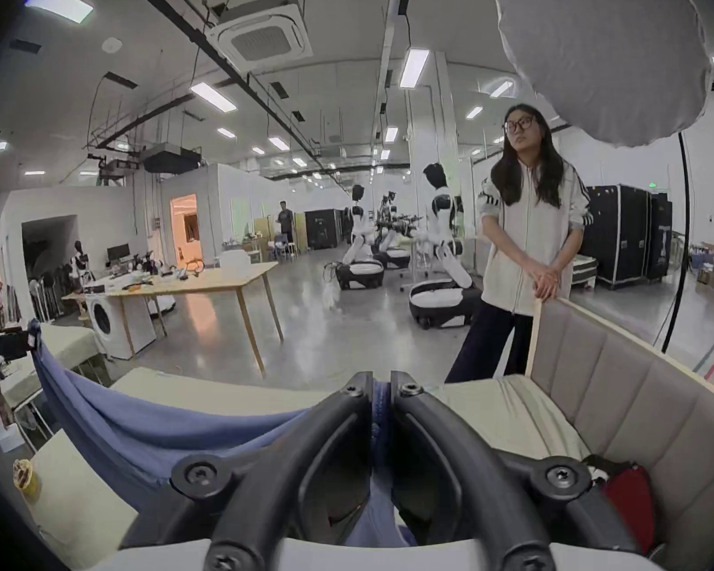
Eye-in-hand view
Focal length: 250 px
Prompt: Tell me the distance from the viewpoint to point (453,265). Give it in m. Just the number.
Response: 2.207

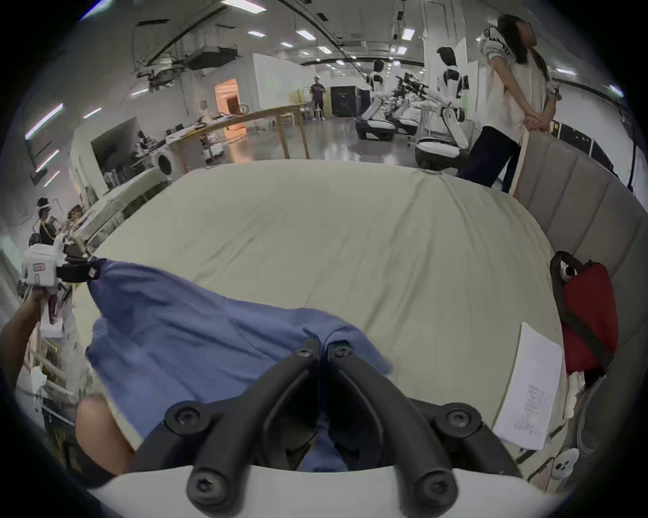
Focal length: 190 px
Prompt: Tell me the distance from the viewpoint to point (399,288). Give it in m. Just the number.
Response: 0.309

